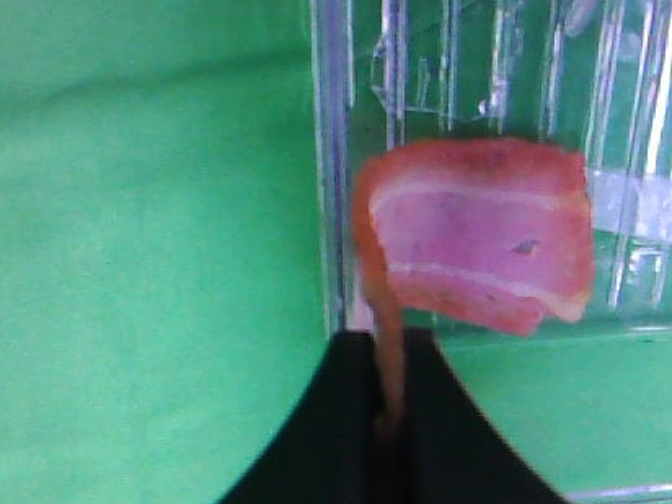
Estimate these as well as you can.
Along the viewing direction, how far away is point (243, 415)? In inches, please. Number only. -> 8.4
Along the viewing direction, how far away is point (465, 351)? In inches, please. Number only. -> 8.1
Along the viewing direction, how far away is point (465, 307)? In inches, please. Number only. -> 7.5
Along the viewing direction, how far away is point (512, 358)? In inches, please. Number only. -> 8.2
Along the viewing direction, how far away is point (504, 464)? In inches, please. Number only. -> 3.3
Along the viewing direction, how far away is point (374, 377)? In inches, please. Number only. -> 4.1
